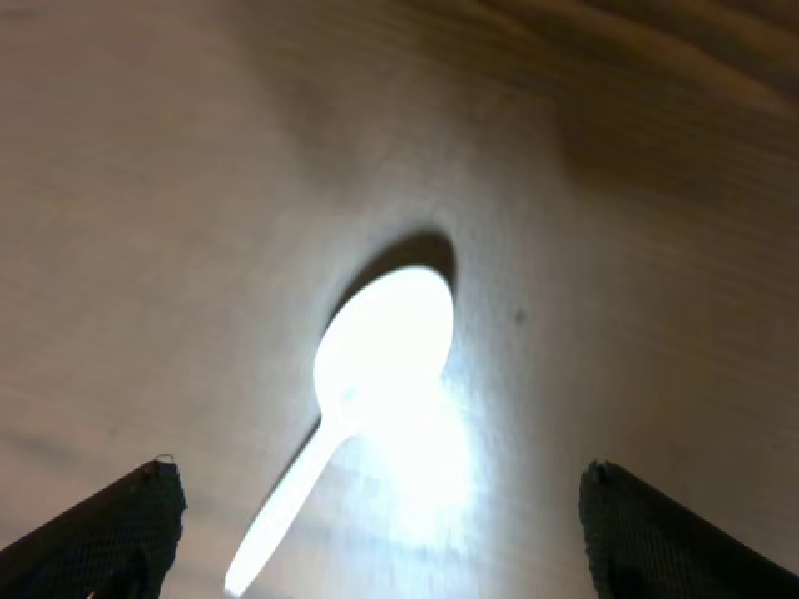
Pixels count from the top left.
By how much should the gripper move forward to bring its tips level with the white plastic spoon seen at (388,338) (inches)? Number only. 3.0
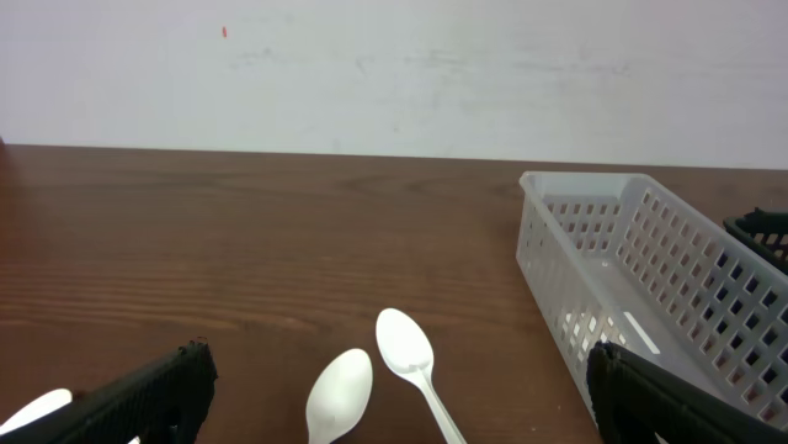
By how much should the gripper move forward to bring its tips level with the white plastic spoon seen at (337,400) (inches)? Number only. 4.2
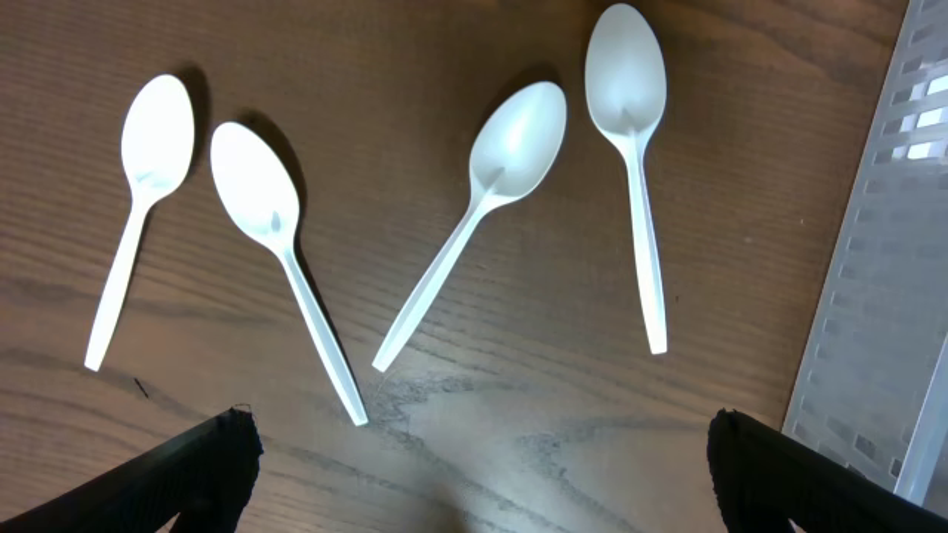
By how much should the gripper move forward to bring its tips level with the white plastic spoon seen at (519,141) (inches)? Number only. 6.3
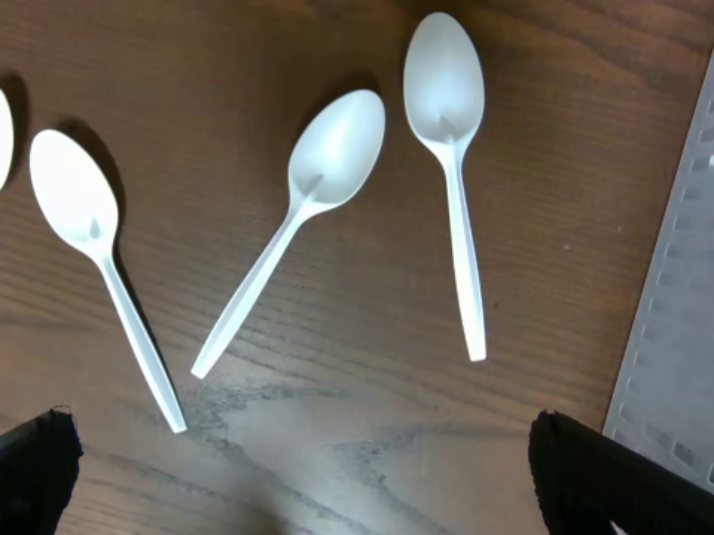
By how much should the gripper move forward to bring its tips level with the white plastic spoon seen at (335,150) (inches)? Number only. 6.3
